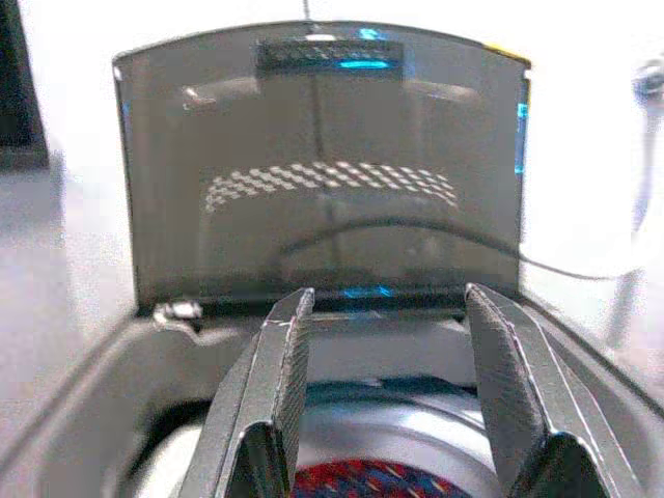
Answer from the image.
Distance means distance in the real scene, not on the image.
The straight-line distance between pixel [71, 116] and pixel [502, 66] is 496 millimetres.
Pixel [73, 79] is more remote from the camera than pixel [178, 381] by 101 millimetres.
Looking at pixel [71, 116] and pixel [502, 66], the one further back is pixel [71, 116].
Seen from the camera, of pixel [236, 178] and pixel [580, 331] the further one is pixel [236, 178].
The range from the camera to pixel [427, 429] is 447 millimetres.
